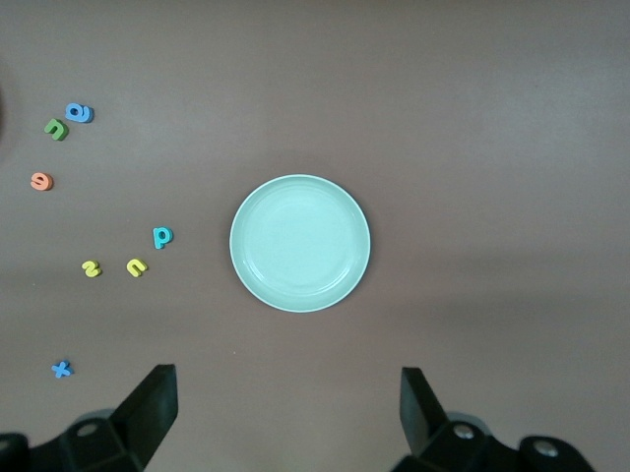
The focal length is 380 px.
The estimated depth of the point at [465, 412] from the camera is 0.600 meters.
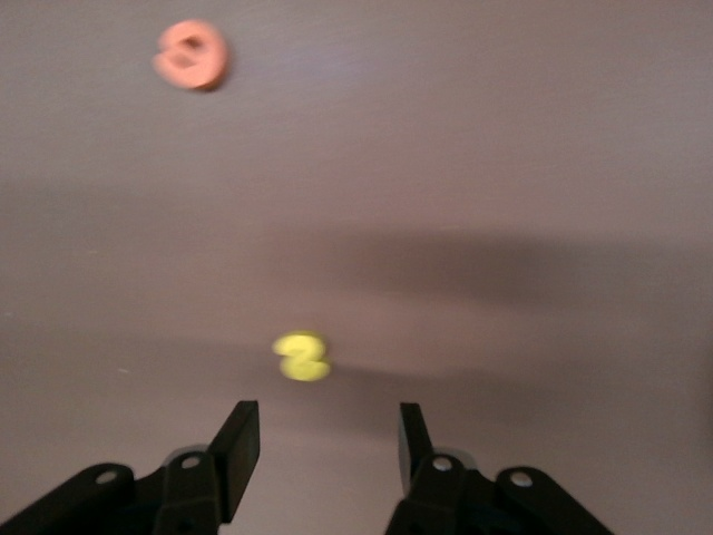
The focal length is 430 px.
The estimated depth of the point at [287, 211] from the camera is 0.204 meters.
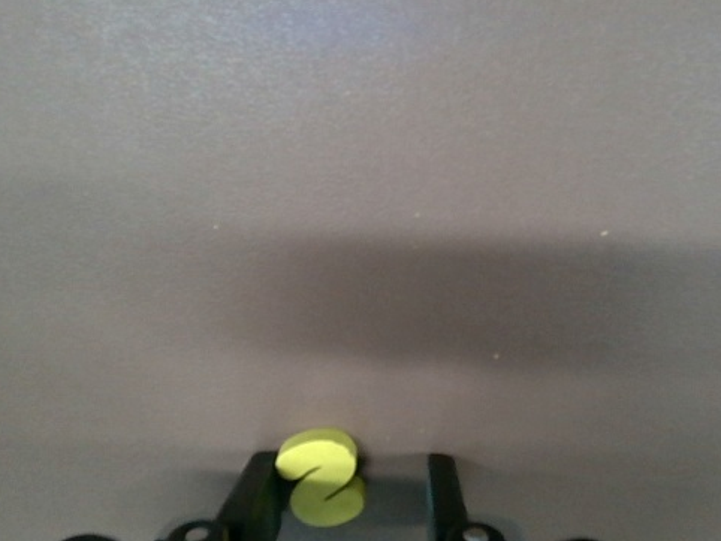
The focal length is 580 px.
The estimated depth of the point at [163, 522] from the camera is 0.162 meters.
